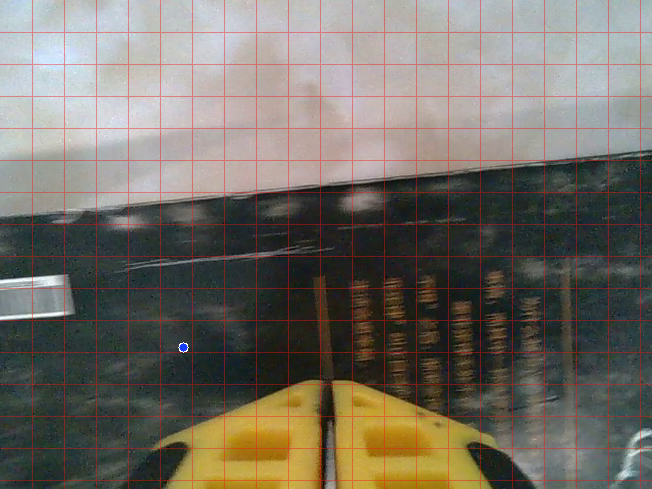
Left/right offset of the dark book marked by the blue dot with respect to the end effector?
left by 0.035 m
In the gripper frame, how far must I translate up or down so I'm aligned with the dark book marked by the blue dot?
up by 0.009 m
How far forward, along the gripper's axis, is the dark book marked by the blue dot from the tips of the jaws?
0.008 m
